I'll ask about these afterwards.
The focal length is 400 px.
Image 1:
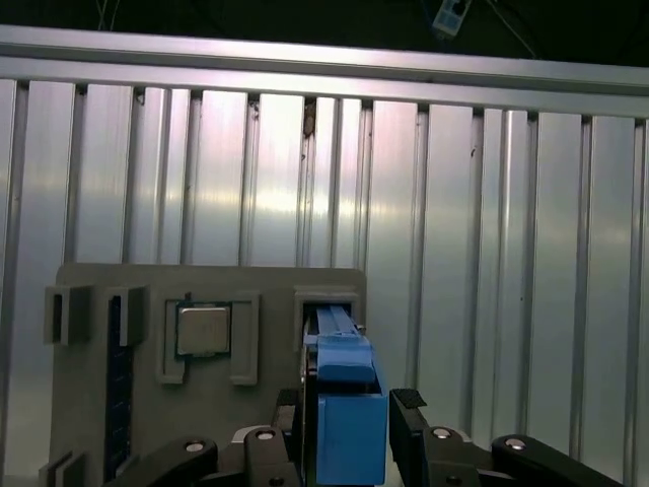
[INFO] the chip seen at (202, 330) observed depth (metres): 0.26
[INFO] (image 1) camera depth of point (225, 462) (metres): 0.10
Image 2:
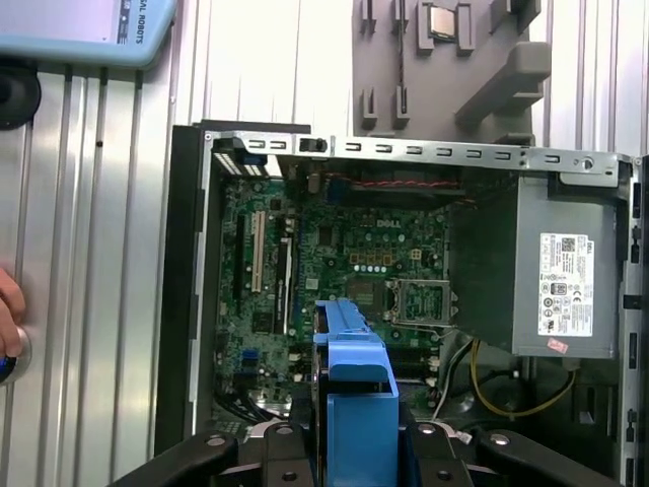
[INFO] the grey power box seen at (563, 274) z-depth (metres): 0.30
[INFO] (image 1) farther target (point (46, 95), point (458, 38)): point (458, 38)
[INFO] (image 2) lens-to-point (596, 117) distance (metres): 0.48
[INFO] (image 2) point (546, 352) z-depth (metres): 0.30
